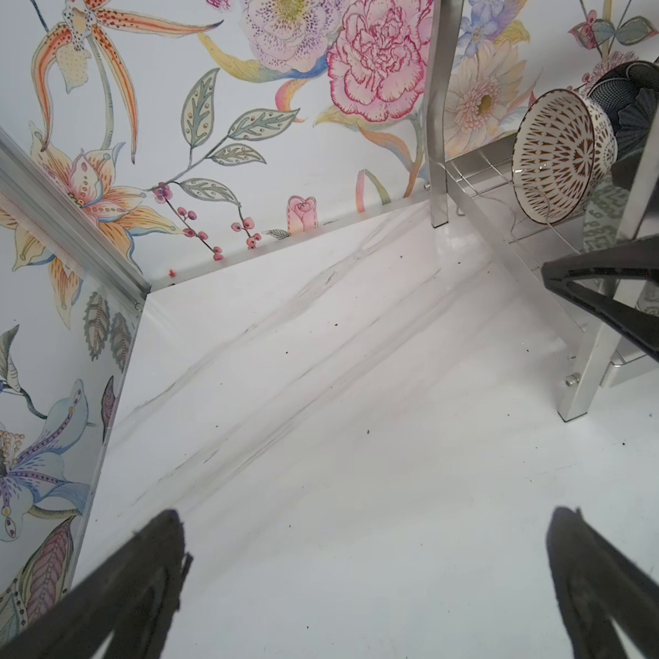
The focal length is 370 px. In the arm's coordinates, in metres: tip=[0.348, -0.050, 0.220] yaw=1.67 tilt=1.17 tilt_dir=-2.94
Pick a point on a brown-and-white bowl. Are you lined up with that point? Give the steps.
Brown-and-white bowl: pixel (562, 155)
Going straight down, the gripper lands at: (436, 603)
Offset right in the picture: about 0.175 m
Offset up in the picture: about 0.326 m
Picture right, in the arm's axes = (cos(yaw), sin(yaw)) = (cos(1.67), sin(1.67)) = (-0.099, 0.995)
Picture up, in the arm's axes = (-sin(yaw), cos(yaw)) = (-0.995, -0.099)
Move = offset right * picture right + offset up * picture up = 0.175 * (-0.099, 0.995) + 0.326 * (-0.995, -0.099) = (-0.342, 0.142) m
New position = tip + move = (0.348, -0.050) + (-0.342, 0.142) = (0.006, 0.092) m
Distance to move = sqrt((-0.342)^2 + 0.142^2) = 0.370 m
Lined up (within 0.02 m)? 0.370 >= 0.02, so no
